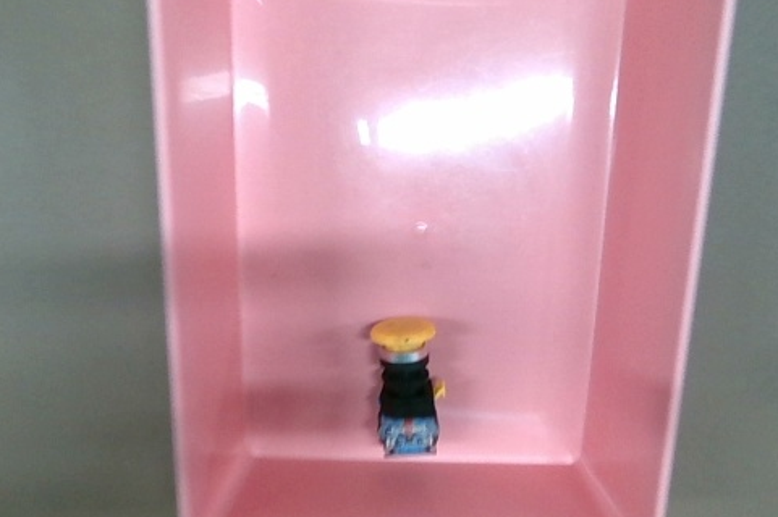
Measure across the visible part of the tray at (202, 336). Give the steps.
True span: about 24.1 cm
Edges: (164, 252), (701, 252)
Span in the image = 701 - 164 = 537 px
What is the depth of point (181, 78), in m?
0.288
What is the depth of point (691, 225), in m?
0.279
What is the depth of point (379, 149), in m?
0.364
